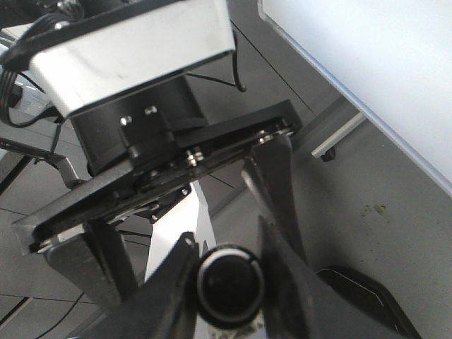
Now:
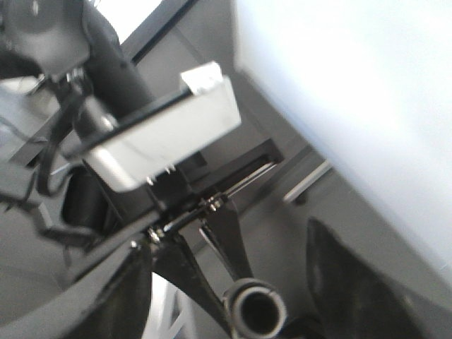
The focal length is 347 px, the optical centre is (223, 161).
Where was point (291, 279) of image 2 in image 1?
[318, 233]
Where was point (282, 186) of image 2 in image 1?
[310, 141]
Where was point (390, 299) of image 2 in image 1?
on the gripper
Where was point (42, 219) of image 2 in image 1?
[69, 172]
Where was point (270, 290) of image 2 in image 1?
moved
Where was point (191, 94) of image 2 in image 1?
moved
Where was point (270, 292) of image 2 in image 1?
moved
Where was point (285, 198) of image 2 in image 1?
[313, 153]
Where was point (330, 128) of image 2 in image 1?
[363, 73]
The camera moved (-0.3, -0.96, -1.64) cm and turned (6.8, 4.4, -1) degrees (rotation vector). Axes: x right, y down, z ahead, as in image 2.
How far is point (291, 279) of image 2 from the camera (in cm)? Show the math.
Match in image 1: (318, 233)
Lens distortion: small
Corrected for the turn = (318, 233) rotated by (-6.8, -4.4, 1) degrees = (291, 277)
Disparity in y = 277 - 279 = -2 px, too small to triangulate
Estimated depth ≈ 115.7 cm
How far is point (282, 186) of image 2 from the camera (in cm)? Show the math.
Match in image 1: (310, 141)
Lens distortion: small
Corrected for the turn = (310, 141) rotated by (-6.8, -4.4, 1) degrees = (282, 184)
Disparity in y = 184 - 186 = -2 px, too small to triangulate
Estimated depth ≈ 132.3 cm
